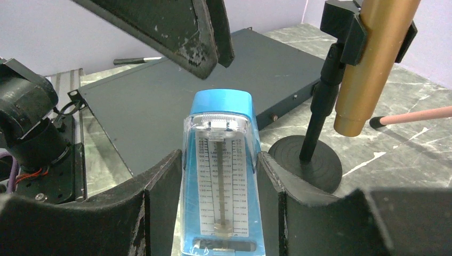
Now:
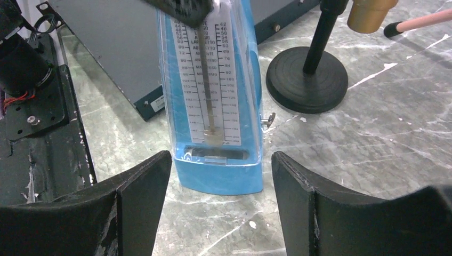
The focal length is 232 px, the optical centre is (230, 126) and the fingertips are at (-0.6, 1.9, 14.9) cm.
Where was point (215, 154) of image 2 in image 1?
[223, 246]
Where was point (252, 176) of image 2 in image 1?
out of view
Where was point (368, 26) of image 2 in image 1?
[351, 131]
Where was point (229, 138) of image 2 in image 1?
[238, 230]
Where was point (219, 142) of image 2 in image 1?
[228, 234]
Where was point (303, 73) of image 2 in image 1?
[299, 160]
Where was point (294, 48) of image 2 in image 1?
[291, 136]
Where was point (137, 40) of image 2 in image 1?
[151, 126]
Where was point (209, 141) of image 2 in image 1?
[219, 233]
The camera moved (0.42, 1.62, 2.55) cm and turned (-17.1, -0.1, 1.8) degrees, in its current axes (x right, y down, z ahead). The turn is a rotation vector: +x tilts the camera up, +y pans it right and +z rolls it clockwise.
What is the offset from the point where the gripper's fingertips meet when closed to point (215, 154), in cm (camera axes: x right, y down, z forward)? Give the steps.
In image 1: (223, 246)
Lens distortion: small
With the camera's turn undone = (223, 246) rotated by (17.1, 0.1, -1.8) degrees = (226, 168)
Parallax in y = 168 − 154 = 14 px
Pixels from centre = 168 − 126 = 42 px
Depth = (focal length × move down − pixels from centre × move ahead) / parallax = (232 × 1.62 − 42 × 2.55) / 14 = (375.84 − 107.1) / 14 = 268.74 / 14 = 19.2 cm
Right of the camera = (x − centre x) × depth / focal length = (215 − 230) × 19.2 / 232 = -1.2 cm
Down from the camera = (y − centre y) × depth / focal length = (154 − 126) × 19.2 / 232 = 2.3 cm
From the fingertips = (right, down, depth) − fingertips = (-1.2, 2.3, 19.2) − (-0.6, 1.9, 14.9) = (-0.6, 0.4, 4.3) cm
Between the fingers? no
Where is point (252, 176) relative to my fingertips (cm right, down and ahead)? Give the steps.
In image 1: out of view, so can't triangulate
Depth ≈ 21.9 cm
Right of the camera = (x − centre x) × depth / focal length = (252 − 230) × 21.9 / 232 = 2.1 cm
Down from the camera = (y − centre y) × depth / focal length = (176 − 126) × 21.9 / 232 = 4.7 cm
From the fingertips = (right, down, depth) − fingertips = (2.1, 4.7, 21.9) − (-0.6, 1.9, 14.9) = (2.7, 2.8, 7.0) cm
Between the fingers? no
